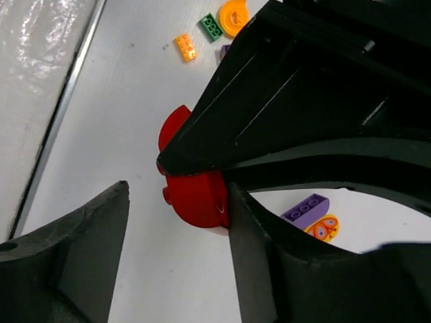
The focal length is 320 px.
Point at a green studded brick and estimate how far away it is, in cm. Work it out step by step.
Location: (211, 26)
Endpoints: (204, 17), (218, 38)
Size in pixels = √((218 − 204)² + (38 − 17)²) = 25 px
Real size ≈ 3.1 cm
Distance from the camera = focal length × real size / size in pixels = 320 × 3.1 / 25 = 39.7 cm
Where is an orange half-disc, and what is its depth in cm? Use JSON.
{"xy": [231, 16], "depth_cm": 40.9}
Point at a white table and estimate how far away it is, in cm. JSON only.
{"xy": [125, 101], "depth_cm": 39.2}
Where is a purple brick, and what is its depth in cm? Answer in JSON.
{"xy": [304, 211], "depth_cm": 44.2}
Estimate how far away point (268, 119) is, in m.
0.13
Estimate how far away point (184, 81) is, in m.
0.41
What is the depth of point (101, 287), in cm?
10.1
